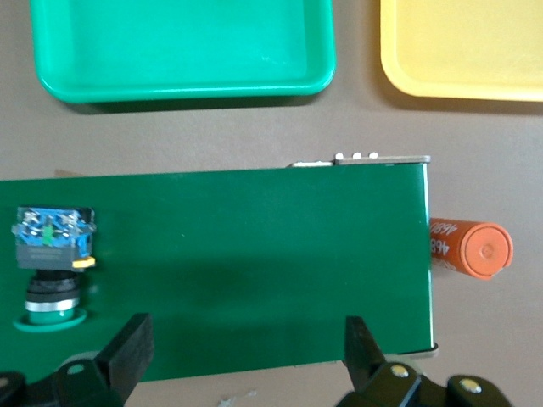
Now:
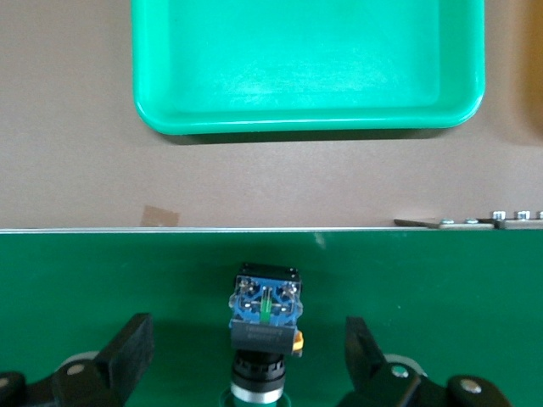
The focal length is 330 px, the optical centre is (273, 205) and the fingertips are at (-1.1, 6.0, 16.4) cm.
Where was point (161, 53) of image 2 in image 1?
[63, 33]
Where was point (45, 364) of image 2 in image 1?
out of view
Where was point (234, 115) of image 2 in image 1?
[133, 87]
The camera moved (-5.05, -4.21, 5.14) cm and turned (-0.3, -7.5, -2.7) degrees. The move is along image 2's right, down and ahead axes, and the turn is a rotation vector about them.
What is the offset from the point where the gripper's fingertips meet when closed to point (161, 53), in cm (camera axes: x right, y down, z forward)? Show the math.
Same point in image 1: (63, 33)
Lens distortion: small
Without the rotation = (63, 33) rotated by (0.3, 7.5, 2.7) degrees = (126, 34)
Shift in x = 126 - 161 = -35 px
Pixels from centre = 126 - 273 = -147 px
Depth = (focal length * move right - pixels from centre * move ahead) / shift = (330 * (-5.05) - (-147) * 5.14) / (-35) = (-1666.5 - (-755.58)) / (-35) = -910.92 / (-35) = 26.0 cm
Right of the camera ~ -9.0 cm
Down from the camera ~ -12.1 cm
From the fingertips = (right, down, depth) - fingertips = (-9.0, -12.1, 26.0) - (-1.1, 6.0, 16.4) = (-7.9, -18.1, 9.6) cm
Would closing now pinch that exact spot? no
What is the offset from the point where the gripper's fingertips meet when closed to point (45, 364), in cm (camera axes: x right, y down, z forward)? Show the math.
Same point in image 1: out of view, so can't triangulate
Depth by eye ~ 19.1 cm
Right of the camera ~ -13.4 cm
Down from the camera ~ 9.4 cm
From the fingertips = (right, down, depth) - fingertips = (-13.4, 9.4, 19.1) - (-1.1, 6.0, 16.4) = (-12.3, 3.4, 2.7) cm
Would closing now pinch that exact spot? no
